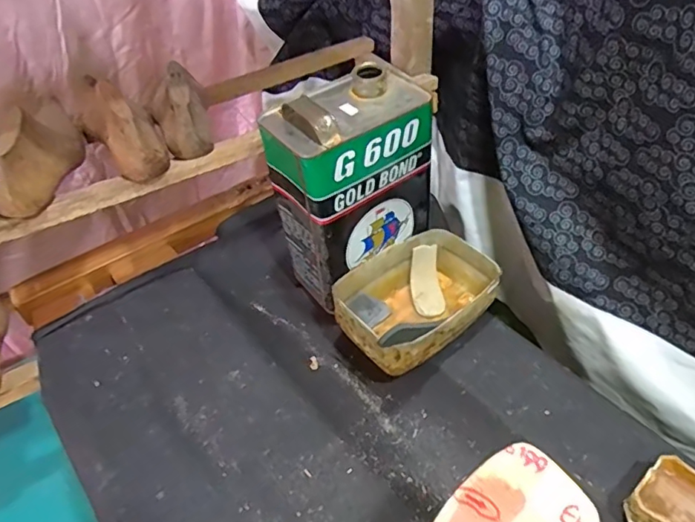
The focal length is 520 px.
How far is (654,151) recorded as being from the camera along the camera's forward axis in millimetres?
546

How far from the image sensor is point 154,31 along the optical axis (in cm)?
88.8

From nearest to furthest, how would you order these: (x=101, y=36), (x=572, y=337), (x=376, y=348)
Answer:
(x=376, y=348), (x=572, y=337), (x=101, y=36)

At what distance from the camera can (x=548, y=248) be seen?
703mm

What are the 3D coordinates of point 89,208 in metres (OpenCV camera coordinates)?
(-0.278, -0.056, 0.573)

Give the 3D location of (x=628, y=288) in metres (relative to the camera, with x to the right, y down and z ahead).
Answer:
(0.358, 0.036, 0.658)

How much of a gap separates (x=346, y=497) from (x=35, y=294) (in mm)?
491

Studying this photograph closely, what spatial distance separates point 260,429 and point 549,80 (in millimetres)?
536

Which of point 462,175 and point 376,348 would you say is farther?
point 462,175

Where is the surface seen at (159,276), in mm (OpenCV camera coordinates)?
(-256, 22, 721)

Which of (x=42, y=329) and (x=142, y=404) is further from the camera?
(x=42, y=329)

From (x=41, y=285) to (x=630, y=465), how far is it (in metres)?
0.721

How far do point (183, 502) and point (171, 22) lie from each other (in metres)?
0.778

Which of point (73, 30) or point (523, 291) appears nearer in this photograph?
point (73, 30)

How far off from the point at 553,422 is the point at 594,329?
22.3 centimetres

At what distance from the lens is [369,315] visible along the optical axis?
626 mm

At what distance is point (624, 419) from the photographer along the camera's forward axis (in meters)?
0.522

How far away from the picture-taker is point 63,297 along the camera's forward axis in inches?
28.21

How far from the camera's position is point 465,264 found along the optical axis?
25.16 inches

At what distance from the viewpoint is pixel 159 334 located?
0.645 metres

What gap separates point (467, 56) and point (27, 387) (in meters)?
0.725

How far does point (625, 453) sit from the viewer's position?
495 millimetres

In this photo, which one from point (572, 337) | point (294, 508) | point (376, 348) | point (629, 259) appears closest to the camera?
point (294, 508)
